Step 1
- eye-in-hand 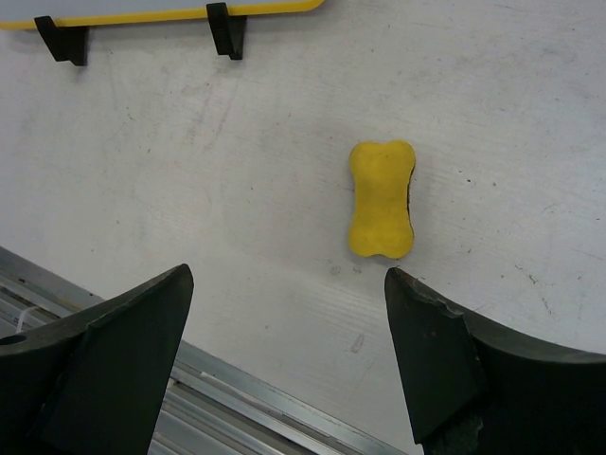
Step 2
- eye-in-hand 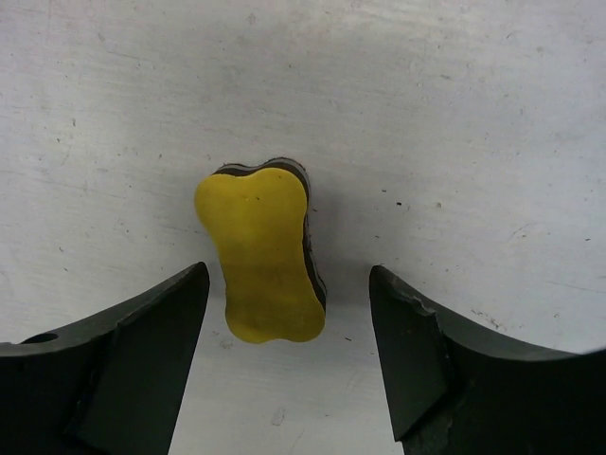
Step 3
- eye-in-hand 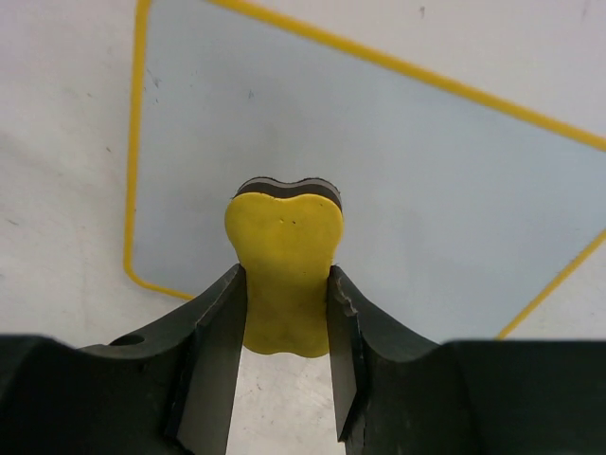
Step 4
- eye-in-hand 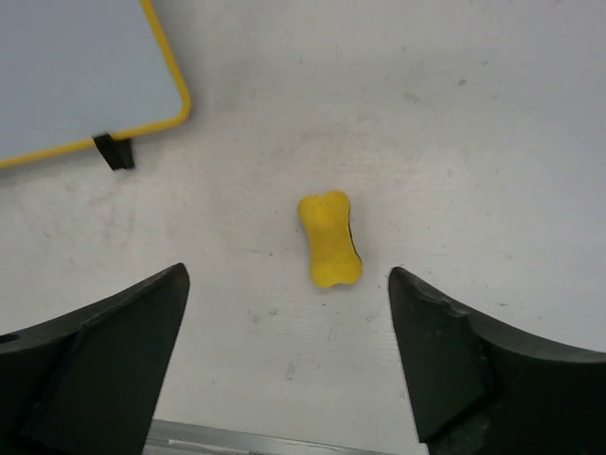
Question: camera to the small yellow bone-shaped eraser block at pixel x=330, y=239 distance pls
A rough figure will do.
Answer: Approximately 28 cm.

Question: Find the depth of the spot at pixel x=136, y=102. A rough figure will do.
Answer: That's 28 cm.

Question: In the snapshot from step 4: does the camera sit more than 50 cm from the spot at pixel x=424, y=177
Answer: no

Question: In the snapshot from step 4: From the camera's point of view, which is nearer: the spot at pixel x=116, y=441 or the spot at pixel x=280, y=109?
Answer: Closer: the spot at pixel x=116, y=441

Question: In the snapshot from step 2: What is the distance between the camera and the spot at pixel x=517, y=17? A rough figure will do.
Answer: The depth is 11 cm.

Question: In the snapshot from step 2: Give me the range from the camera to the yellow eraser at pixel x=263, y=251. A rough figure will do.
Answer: About 13 cm.

